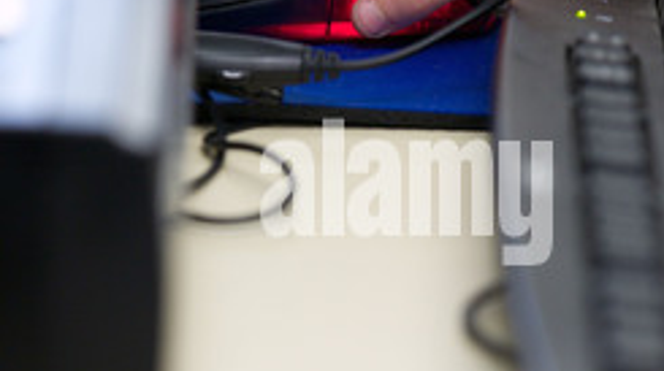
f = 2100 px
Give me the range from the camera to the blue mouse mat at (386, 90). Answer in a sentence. The distance from the camera to the blue mouse mat at (386, 90) is 0.910 m.
